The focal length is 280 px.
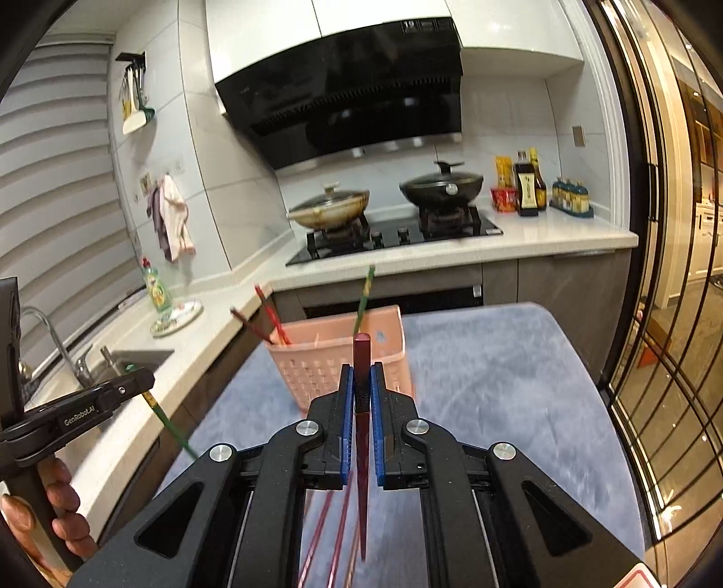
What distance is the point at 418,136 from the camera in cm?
104.3

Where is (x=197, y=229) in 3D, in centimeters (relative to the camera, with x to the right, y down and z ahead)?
(-58.4, -26.3, 84.1)

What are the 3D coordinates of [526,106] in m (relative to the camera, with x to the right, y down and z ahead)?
(0.780, -0.947, 0.917)

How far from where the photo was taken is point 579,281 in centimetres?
73.4

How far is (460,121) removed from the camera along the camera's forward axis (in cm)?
94.8

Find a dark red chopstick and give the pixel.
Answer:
(362, 358)

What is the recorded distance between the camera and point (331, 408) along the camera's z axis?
8.7 centimetres

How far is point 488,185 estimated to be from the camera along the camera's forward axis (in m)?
1.16

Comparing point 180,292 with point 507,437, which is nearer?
point 507,437

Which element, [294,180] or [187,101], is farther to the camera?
[294,180]

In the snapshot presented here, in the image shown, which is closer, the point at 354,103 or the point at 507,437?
the point at 507,437

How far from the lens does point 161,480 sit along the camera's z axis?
363 mm

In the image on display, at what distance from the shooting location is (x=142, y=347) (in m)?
0.65

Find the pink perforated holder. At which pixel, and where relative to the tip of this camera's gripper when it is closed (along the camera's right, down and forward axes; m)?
(316, 367), offset (-0.062, 0.046, 0.229)

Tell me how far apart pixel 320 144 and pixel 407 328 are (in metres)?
0.95

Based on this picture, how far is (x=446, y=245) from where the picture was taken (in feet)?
2.64

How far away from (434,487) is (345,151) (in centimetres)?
129.7

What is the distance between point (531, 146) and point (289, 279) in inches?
49.49

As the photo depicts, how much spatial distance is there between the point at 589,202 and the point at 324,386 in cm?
121.0
